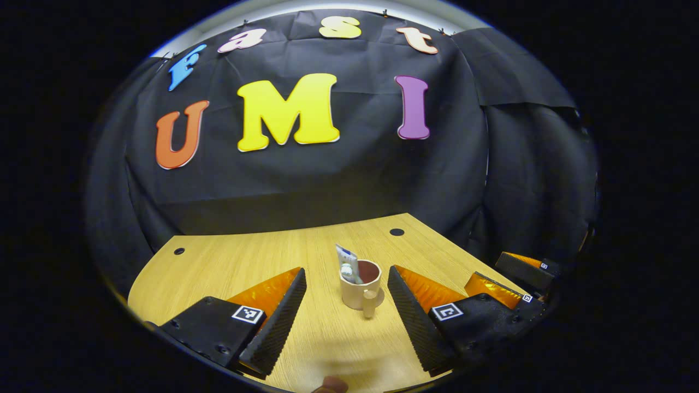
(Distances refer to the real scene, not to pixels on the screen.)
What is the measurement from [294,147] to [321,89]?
206 mm

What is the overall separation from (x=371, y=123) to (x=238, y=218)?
0.514 meters

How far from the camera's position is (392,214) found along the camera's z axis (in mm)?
605

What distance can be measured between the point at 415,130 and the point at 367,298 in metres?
0.539

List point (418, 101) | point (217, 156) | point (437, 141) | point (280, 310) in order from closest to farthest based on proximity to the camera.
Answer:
point (280, 310) < point (217, 156) < point (418, 101) < point (437, 141)

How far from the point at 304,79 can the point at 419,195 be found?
0.581 metres

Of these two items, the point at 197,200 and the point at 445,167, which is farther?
the point at 445,167

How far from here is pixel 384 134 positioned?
0.480 meters

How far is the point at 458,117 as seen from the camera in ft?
1.631

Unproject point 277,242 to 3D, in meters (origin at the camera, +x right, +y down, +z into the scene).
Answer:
(-0.200, 0.135, 0.464)

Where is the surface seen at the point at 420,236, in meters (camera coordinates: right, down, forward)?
(0.213, 0.118, 0.466)

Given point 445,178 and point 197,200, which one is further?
point 445,178

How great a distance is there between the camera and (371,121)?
17.97 inches

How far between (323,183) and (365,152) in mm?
158

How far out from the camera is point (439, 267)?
326 millimetres

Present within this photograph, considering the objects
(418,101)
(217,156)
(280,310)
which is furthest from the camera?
(418,101)

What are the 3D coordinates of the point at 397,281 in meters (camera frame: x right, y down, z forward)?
(0.038, 0.069, 0.115)

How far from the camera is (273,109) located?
387 millimetres

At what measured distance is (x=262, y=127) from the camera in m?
0.398

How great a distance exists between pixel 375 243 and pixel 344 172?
0.785 ft

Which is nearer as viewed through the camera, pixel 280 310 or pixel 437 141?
pixel 280 310

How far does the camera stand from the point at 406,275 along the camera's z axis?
0.117 meters

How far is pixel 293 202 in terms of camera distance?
491 millimetres
